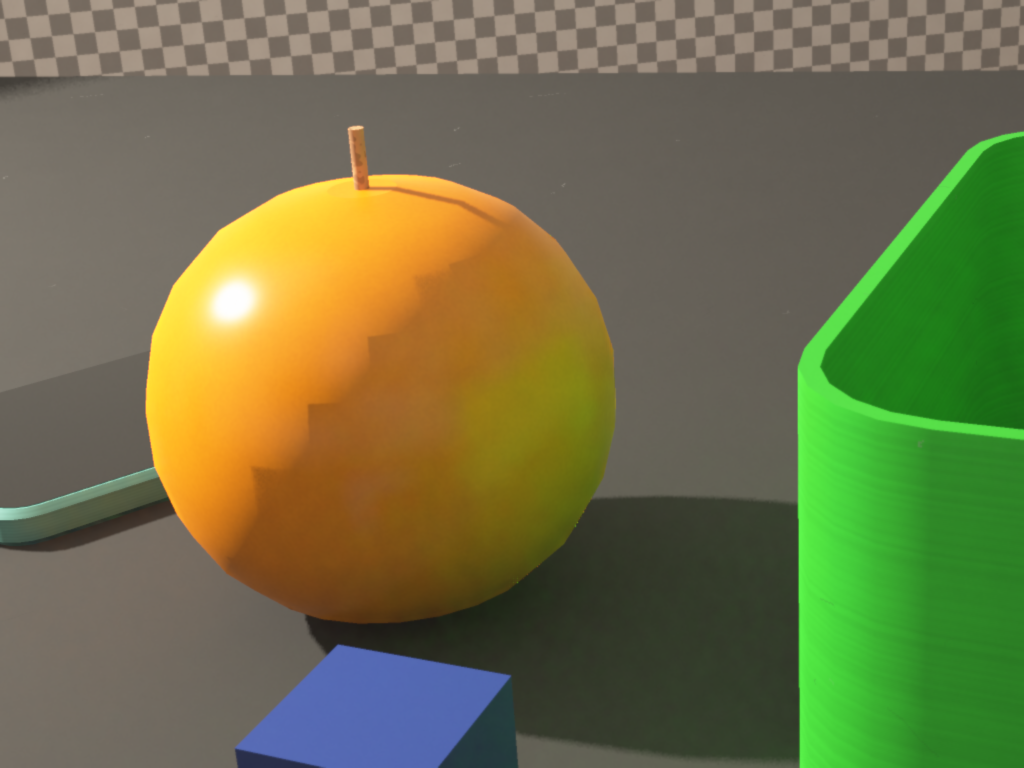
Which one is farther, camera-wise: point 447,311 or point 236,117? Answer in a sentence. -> My answer is point 236,117.
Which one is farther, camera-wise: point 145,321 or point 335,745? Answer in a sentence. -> My answer is point 145,321.
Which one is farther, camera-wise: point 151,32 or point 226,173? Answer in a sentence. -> My answer is point 151,32.
